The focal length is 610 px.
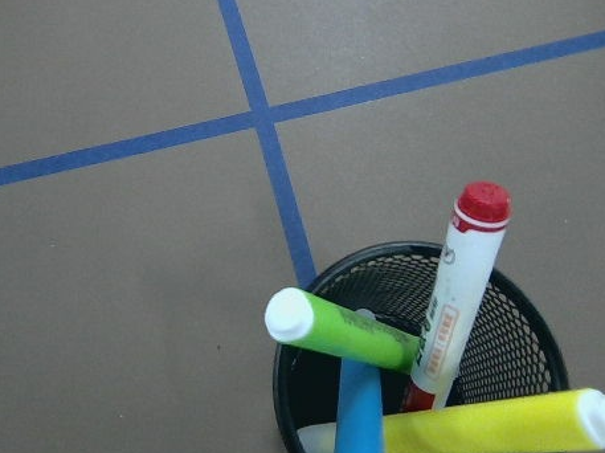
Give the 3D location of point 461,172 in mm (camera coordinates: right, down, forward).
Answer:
(82, -28, 320)

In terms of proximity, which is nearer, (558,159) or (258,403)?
(258,403)

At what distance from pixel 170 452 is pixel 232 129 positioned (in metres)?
0.161

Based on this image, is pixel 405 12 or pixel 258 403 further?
pixel 405 12

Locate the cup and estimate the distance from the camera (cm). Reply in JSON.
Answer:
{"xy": [515, 331], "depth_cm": 21.1}

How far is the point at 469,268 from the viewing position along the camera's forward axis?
7.25 inches

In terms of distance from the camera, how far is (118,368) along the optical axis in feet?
0.918

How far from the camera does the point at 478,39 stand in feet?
1.136

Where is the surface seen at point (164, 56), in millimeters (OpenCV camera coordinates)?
(-77, -95, 333)

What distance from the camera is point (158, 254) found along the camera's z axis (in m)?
0.298

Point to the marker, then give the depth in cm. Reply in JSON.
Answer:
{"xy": [453, 298], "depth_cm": 19.3}

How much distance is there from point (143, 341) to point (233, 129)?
11.8 cm

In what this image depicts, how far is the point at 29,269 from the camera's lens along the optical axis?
0.959ft

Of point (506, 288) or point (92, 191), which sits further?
point (92, 191)

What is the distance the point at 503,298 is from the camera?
20.7cm

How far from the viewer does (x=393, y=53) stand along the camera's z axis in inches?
13.40

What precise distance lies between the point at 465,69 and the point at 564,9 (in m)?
0.074

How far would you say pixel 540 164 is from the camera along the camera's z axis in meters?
0.323

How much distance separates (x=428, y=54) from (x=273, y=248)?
0.141 m

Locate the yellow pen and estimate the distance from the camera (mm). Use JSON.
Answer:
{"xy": [482, 429], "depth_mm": 191}
